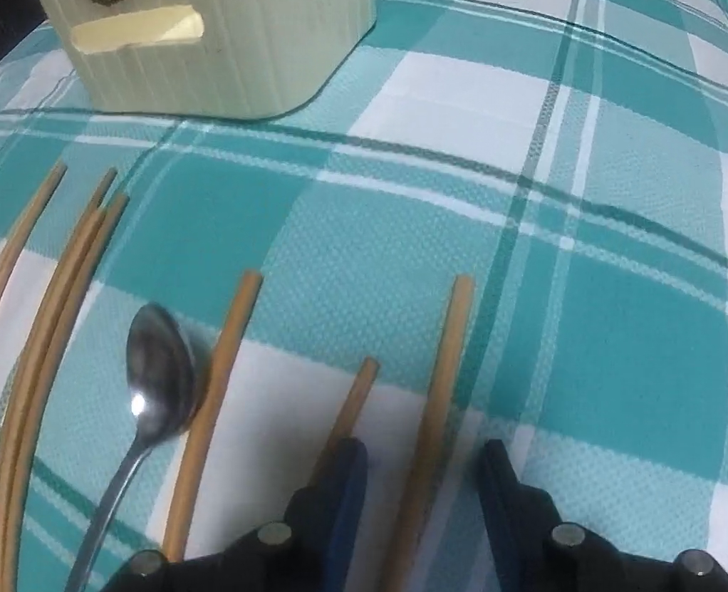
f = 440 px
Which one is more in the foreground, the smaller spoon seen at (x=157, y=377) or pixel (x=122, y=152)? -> The smaller spoon seen at (x=157, y=377).
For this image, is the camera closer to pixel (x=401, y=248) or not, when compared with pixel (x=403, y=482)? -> No.
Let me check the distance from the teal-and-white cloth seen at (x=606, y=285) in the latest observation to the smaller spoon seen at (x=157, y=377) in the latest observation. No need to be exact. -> Approx. 15 cm.
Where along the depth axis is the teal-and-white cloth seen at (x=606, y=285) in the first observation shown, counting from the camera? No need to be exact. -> Approx. 14 cm.
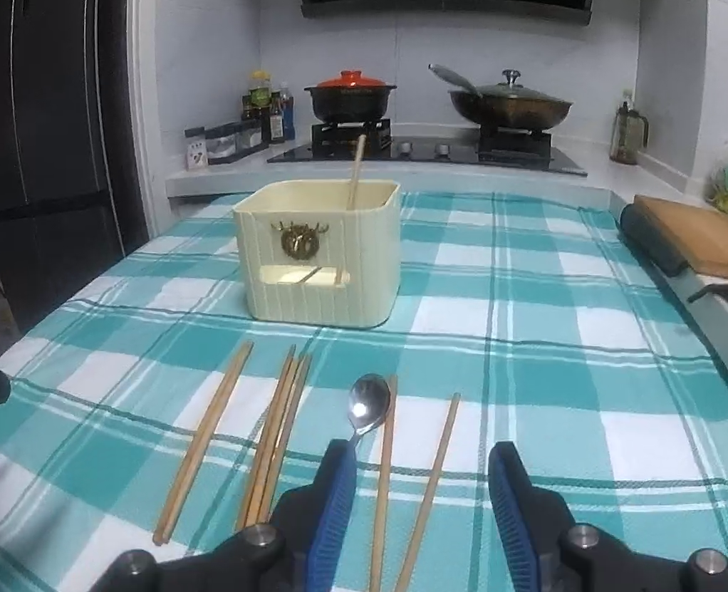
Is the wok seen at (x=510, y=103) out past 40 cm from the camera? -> Yes.
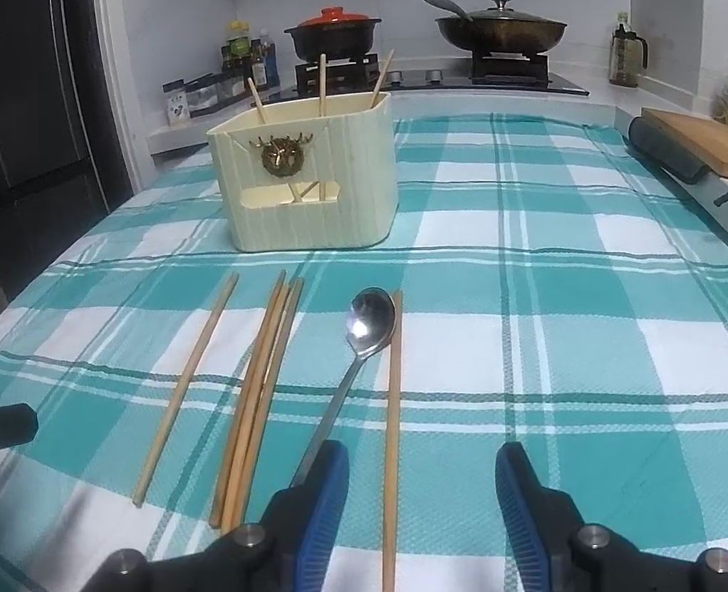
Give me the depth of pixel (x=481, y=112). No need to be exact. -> Approx. 75 cm.
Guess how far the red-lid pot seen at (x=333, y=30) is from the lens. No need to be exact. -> Approx. 92 cm.
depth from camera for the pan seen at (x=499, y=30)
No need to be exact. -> Approx. 80 cm.
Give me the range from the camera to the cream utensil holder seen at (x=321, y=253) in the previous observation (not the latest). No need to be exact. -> Approx. 41 cm.
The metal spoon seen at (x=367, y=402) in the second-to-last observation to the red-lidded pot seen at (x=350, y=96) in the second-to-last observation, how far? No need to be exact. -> Approx. 93 cm.
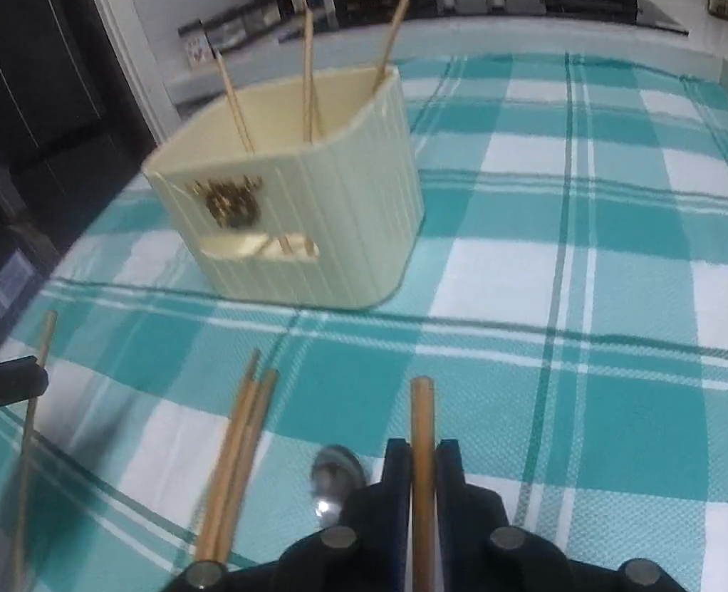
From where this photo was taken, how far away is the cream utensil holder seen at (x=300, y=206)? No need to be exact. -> Approx. 23 cm.
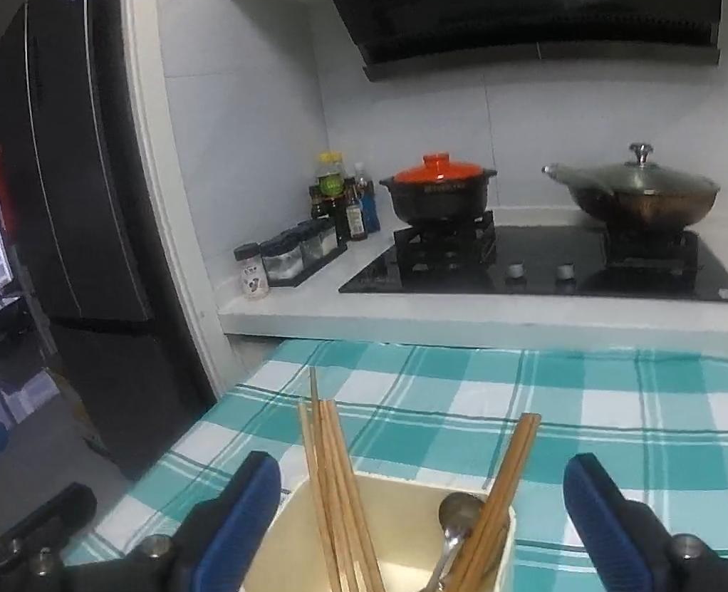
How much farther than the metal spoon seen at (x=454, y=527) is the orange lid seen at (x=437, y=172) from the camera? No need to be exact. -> Approx. 59 cm.
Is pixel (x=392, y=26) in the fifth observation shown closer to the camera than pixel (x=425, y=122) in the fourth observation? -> No.
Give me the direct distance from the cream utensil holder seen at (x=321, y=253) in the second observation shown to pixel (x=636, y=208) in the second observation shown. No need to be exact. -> Approx. 54 cm.
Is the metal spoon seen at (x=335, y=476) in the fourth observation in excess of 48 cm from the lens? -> No.
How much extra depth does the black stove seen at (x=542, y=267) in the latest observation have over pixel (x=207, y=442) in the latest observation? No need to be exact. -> Approx. 20 cm.
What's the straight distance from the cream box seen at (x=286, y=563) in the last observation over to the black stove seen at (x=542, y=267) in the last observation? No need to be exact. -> Approx. 68 cm.
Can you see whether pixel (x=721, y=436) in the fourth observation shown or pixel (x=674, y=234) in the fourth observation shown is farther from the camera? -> Pixel (x=674, y=234) in the fourth observation shown.
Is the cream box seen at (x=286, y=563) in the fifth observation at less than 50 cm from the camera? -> Yes.
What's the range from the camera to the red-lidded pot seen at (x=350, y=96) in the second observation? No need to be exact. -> Approx. 104 cm.
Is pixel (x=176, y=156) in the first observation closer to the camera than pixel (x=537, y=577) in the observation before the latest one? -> No.
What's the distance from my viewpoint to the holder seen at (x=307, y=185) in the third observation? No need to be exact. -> Approx. 38 cm.
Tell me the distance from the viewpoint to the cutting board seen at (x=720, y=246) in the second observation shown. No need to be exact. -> Approx. 44 cm.
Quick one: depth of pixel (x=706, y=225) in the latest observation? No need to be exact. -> Approx. 87 cm.
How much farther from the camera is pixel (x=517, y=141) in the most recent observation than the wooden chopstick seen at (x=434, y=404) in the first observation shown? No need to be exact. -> 90 cm.
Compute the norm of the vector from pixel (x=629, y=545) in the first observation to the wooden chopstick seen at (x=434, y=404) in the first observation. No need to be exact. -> Approx. 8 cm.
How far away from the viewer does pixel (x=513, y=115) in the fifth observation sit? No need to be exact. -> Approx. 101 cm.
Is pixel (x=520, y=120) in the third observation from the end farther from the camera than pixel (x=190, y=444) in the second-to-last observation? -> Yes.
